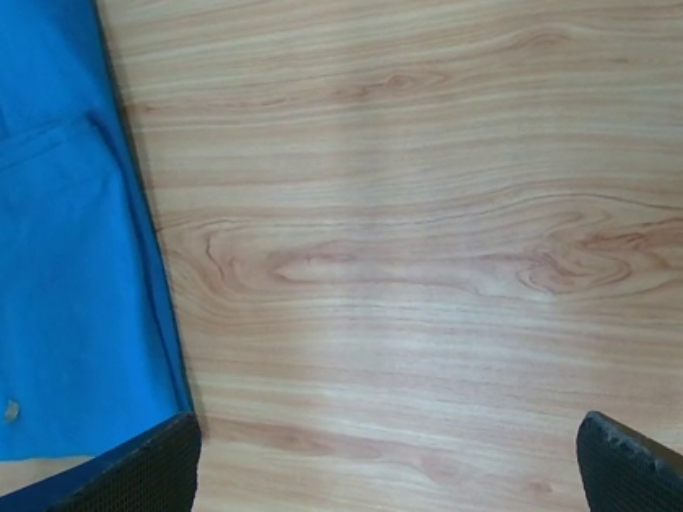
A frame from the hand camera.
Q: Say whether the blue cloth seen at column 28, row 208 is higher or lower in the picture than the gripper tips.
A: higher
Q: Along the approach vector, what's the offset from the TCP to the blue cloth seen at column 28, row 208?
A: 21.2 cm
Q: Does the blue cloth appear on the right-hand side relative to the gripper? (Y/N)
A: N
